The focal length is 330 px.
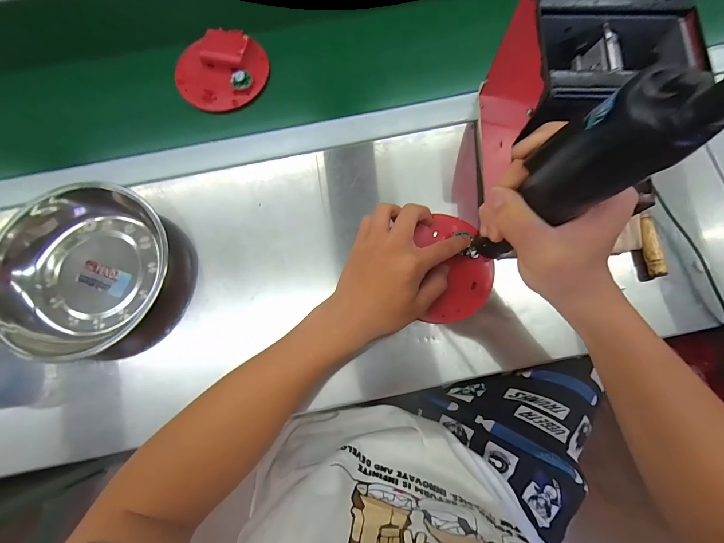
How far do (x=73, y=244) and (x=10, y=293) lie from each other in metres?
0.07

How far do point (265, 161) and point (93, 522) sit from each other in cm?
36.8

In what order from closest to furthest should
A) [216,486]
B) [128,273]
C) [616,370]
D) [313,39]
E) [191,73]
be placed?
[616,370]
[216,486]
[128,273]
[191,73]
[313,39]

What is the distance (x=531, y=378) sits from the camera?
0.50 meters

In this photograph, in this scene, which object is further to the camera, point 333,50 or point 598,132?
point 333,50

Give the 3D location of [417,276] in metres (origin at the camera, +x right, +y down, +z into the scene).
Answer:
(0.052, 0.005, 0.307)

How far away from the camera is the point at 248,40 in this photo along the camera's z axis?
429 millimetres

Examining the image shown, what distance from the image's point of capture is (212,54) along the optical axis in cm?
43.3

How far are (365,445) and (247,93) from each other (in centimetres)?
46.6

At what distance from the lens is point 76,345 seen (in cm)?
31.6

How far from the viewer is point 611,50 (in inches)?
10.40

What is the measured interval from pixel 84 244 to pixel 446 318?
425mm

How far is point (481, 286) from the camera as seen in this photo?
0.35 metres

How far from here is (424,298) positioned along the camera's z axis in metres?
0.32

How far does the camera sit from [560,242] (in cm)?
20.7

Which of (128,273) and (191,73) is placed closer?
(128,273)

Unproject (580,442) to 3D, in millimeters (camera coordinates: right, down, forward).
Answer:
(311, 243, 465)

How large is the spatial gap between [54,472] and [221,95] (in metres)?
1.07

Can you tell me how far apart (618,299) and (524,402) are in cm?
29.4

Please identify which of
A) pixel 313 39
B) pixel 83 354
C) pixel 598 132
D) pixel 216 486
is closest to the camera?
pixel 598 132

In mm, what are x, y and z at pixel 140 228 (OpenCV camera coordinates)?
(-261, -51, 385)

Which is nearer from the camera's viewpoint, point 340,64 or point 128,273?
point 128,273

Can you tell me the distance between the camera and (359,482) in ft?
1.09
